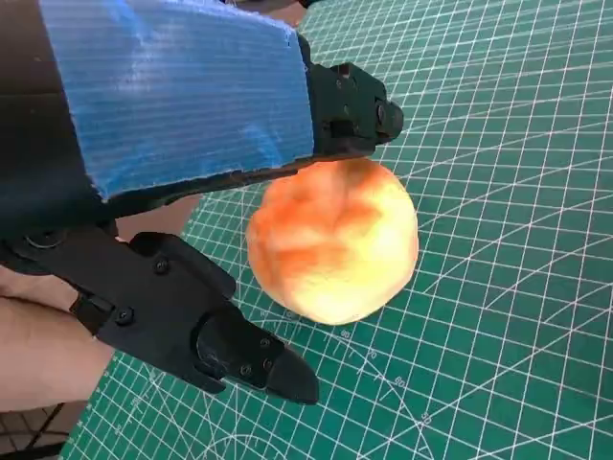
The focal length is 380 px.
Looking at this photo, is pixel (67, 341) farther from the camera than pixel (124, 428)? Answer yes or no. Answer: Yes
the round bun further than 8.2 cm from cam
Answer yes or no. Answer "skip" if you can't see it. Answer: Yes
Give an estimate of the distance between pixel (551, 324) and pixel (133, 267). (Unit: cm) A rough figure will do. Answer in a sentence. Answer: The actual distance between pixel (551, 324) and pixel (133, 267) is close to 14 cm.
